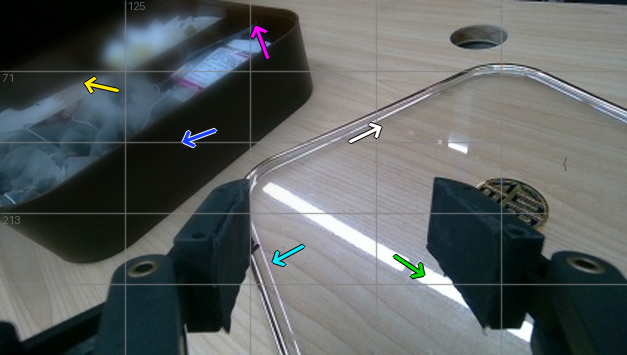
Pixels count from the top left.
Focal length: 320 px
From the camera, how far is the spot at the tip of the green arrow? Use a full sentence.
The distance from the camera to the spot at the tip of the green arrow is 165 millimeters.
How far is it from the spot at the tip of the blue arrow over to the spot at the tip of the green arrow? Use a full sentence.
Taking depth into account, the spot at the tip of the blue arrow and the spot at the tip of the green arrow are 168 millimeters apart.
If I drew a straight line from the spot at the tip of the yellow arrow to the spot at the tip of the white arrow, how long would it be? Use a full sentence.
The straight-line distance between the spot at the tip of the yellow arrow and the spot at the tip of the white arrow is 269 millimeters.
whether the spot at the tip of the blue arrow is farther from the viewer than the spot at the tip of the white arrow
no
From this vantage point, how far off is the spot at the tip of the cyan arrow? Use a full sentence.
Relative to the camera, the spot at the tip of the cyan arrow sits at a depth of 187 millimeters.
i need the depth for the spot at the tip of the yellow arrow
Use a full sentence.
From the viewpoint of this photo, the spot at the tip of the yellow arrow is 295 millimeters away.
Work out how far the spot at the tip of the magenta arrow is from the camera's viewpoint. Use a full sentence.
The spot at the tip of the magenta arrow has a depth from the camera of 300 millimeters.
